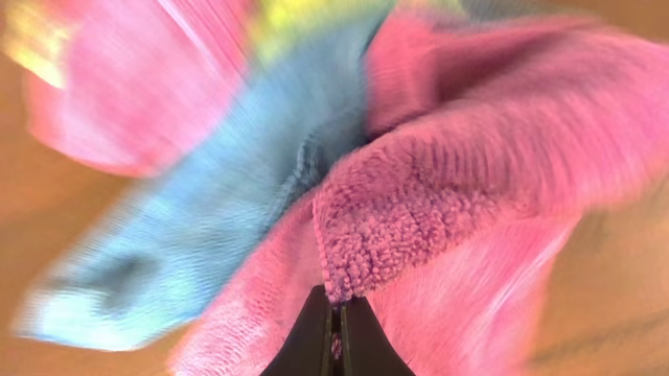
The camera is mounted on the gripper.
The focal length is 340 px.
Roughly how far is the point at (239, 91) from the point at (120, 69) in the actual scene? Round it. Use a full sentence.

The actual distance between the point at (239, 91) and the point at (120, 69) is close to 7 cm.

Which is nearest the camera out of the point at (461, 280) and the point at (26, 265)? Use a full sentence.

Comparing the point at (461, 280) and the point at (26, 265), the smaller distance from the camera belongs to the point at (461, 280).

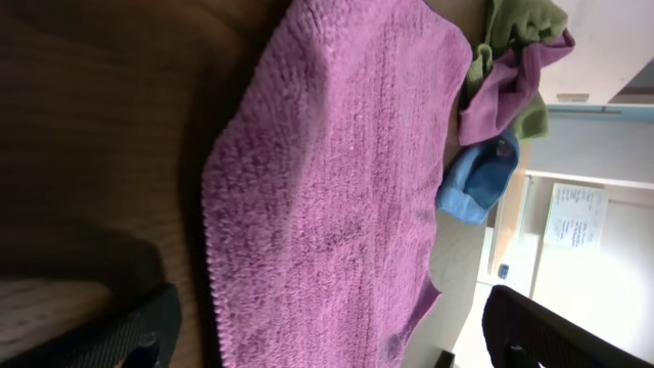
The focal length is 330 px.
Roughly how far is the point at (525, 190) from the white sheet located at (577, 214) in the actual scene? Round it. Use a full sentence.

The actual distance between the point at (525, 190) and the white sheet located at (577, 214) is close to 47 cm.

